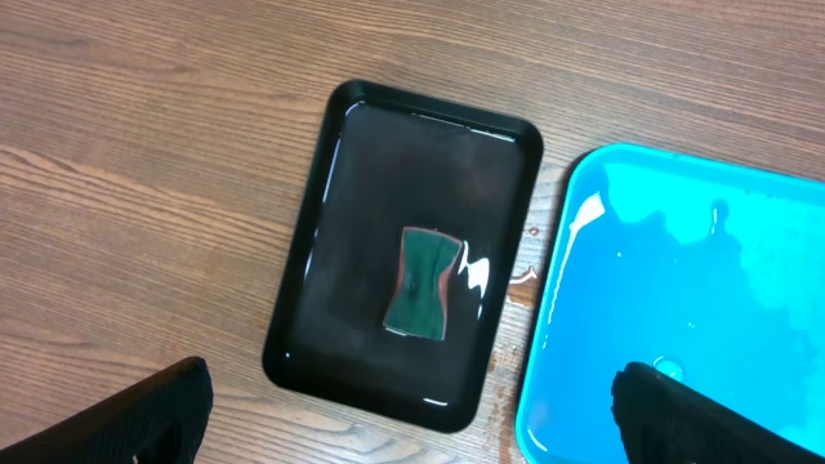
Side to side, the width of the smaller black tray seen at <355, 258> is about 0.197 meters.
The estimated distance from the smaller black tray seen at <355, 258> to the green-and-red sponge seen at <423, 284> is 0.071 meters.
